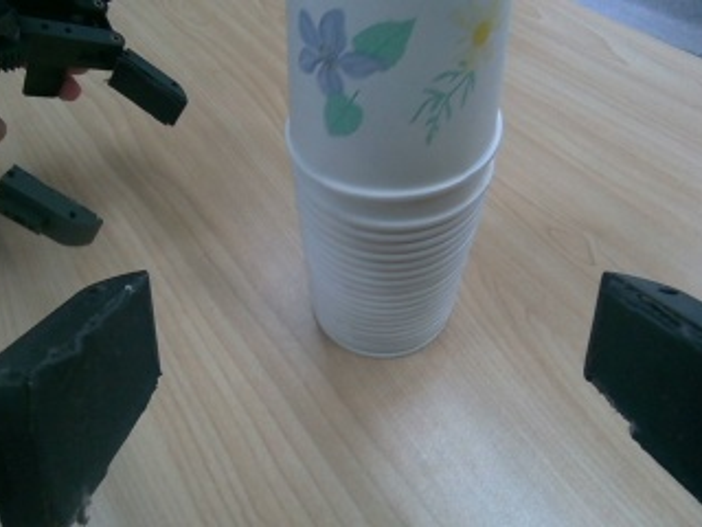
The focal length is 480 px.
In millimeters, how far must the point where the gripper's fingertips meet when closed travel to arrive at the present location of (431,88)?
54

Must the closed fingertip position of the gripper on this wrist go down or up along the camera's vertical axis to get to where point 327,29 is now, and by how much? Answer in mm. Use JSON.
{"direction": "up", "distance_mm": 64}

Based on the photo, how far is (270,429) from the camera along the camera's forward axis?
214mm

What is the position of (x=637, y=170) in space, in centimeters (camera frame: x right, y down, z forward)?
(17.6, -5.7, 30.0)

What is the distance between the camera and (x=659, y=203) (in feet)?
0.934

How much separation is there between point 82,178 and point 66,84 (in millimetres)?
83

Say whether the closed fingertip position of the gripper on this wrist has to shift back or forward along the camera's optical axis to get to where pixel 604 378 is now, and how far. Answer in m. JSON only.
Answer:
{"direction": "back", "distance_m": 0.025}

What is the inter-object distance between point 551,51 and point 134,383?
1.315ft

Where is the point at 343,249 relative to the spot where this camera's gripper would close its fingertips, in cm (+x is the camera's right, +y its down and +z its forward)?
(-0.6, -1.1, 5.8)

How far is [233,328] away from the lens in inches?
9.59

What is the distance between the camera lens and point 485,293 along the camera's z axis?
252mm

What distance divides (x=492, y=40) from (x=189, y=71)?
324 millimetres

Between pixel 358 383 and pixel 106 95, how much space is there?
307 mm

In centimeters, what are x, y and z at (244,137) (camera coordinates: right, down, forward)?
(-7.5, -8.8, 33.1)

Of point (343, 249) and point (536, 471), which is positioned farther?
point (536, 471)

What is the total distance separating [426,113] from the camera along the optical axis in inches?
5.00

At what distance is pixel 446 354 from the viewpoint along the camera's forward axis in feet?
0.762

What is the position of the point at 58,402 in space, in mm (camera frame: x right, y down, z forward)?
(-38, 18, 59)

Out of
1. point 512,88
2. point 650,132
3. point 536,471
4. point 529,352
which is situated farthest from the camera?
point 512,88

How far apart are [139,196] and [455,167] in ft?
0.754

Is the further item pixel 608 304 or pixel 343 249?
pixel 343 249

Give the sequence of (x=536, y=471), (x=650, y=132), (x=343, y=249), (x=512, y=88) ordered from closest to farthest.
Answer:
1. (x=343, y=249)
2. (x=536, y=471)
3. (x=650, y=132)
4. (x=512, y=88)

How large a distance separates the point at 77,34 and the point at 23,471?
0.765 feet

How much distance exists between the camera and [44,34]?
0.690 feet

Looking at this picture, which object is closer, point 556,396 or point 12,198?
point 12,198

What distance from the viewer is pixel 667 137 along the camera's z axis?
316 millimetres

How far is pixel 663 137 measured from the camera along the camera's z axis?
12.45 inches
